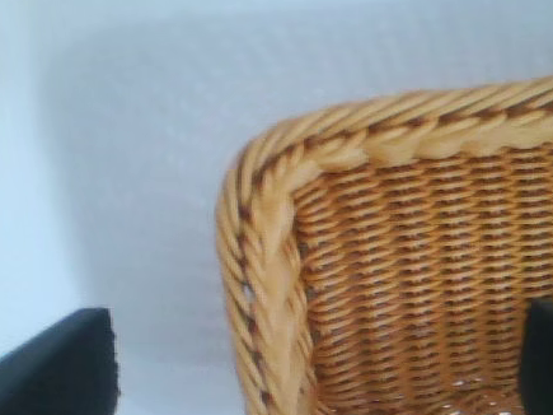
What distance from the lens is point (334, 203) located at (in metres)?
0.280

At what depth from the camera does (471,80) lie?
0.985 ft

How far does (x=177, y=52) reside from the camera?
290mm

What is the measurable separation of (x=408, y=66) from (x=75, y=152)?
15.2 cm

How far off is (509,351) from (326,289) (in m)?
0.094

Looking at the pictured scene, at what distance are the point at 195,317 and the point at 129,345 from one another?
32mm

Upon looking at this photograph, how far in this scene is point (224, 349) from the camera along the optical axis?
1.001 ft

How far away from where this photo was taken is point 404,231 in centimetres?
28.4

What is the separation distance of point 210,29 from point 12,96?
0.088 metres

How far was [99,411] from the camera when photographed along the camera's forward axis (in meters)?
0.118

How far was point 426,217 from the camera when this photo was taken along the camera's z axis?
0.283 m

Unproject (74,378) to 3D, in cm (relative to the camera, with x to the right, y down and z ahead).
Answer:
(-3.2, 2.7, 10.7)

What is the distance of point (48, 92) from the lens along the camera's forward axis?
0.946ft

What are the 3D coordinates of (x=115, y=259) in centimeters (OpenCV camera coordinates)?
(-7.1, 2.3, 29.7)

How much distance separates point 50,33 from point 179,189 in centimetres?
8.3

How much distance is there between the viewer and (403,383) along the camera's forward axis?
30.1 cm

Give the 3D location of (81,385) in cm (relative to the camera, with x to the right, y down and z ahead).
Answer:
(-3.1, 2.9, 11.0)

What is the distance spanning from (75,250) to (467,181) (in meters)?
0.173
